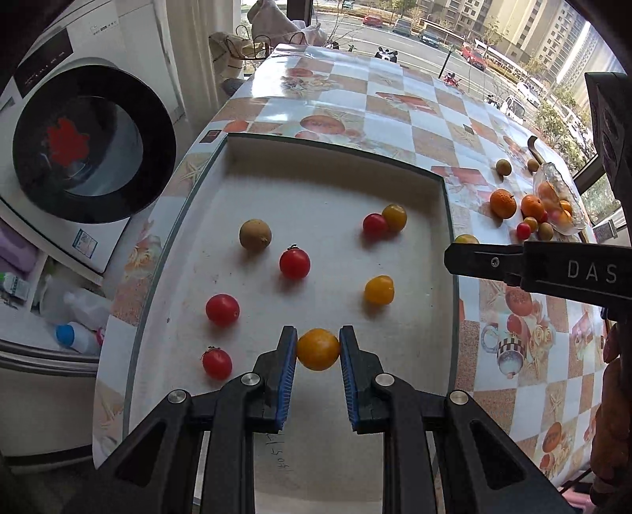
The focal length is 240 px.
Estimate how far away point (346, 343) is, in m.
0.101
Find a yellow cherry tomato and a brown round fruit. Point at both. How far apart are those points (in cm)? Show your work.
Yellow cherry tomato: at (378, 290), depth ≈ 16.5 cm
Brown round fruit: at (255, 234), depth ≈ 16.4 cm
Gap across the image ≈ 9.3 cm
Depth gap = 16.5 − 16.4 = 0.1 cm
Straight-line distance = √(gap across the image² + depth gap²) = √(9.3² + 0.1²) = 9.3 cm
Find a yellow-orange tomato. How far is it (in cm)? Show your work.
Position in the image: (316, 346)
Edges: (302, 364), (332, 334)
Apparent span = √((332 − 302)² + (364 − 334)²) = 42 px
Real span ≈ 2.1 cm
Depth = focal length × real span ÷ apparent span = 240 × 2.1 ÷ 42 = 12.0 cm
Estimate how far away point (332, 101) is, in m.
0.279
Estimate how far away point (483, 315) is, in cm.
18.8
